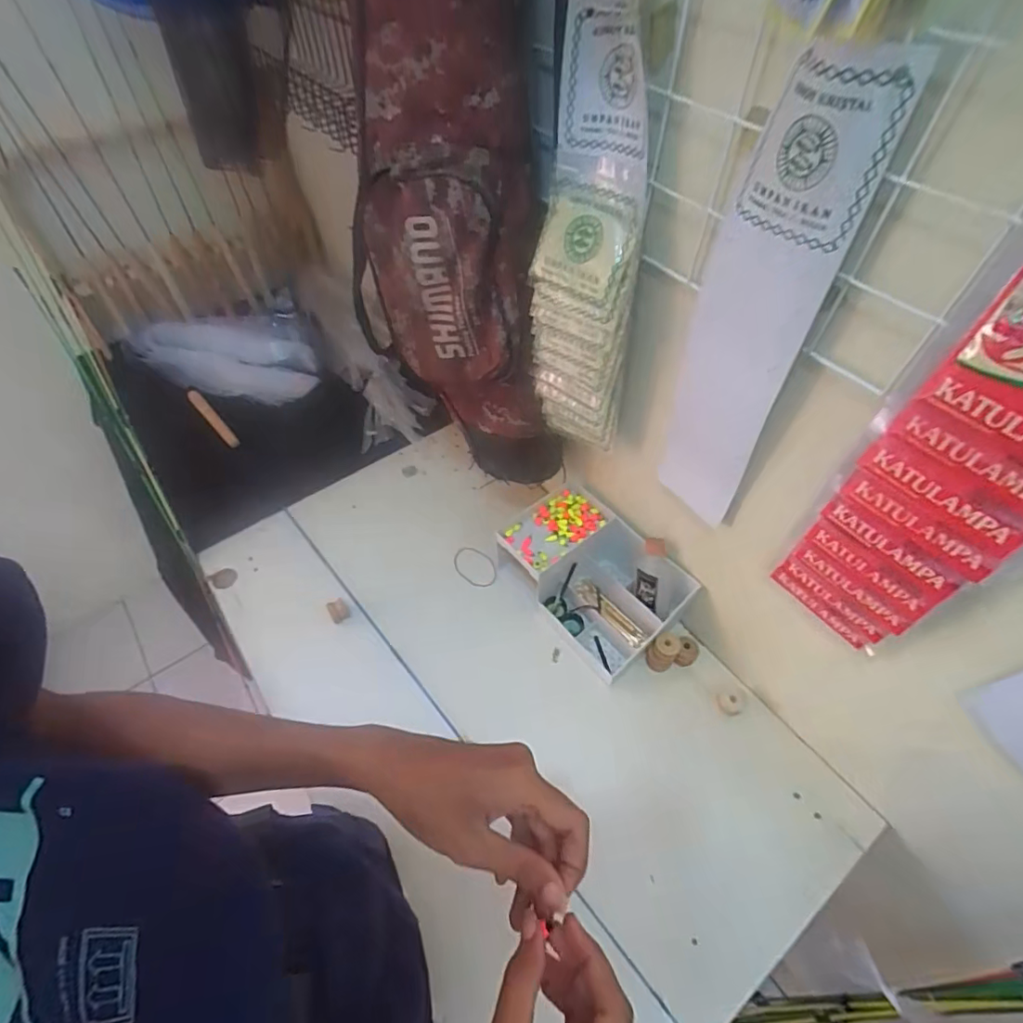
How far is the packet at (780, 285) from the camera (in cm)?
42.9
